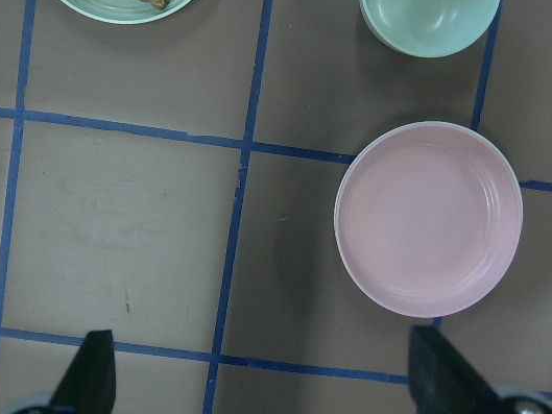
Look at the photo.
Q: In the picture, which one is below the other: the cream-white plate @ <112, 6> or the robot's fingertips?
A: In the picture, the robot's fingertips are below the cream-white plate @ <112, 6>.
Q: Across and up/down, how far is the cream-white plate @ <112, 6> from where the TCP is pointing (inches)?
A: You point straight at the cream-white plate @ <112, 6> after moving 5.0 inches to the left and 7.1 inches up.
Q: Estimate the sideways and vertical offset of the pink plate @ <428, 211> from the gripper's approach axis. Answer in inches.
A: Aligning the claw with the pink plate @ <428, 211> in the gripper frame takes 8.3 inches to the right and 1.3 inches down.
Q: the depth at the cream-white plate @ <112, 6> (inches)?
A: In camera coordinates, the cream-white plate @ <112, 6> has a depth of 19.6 inches.
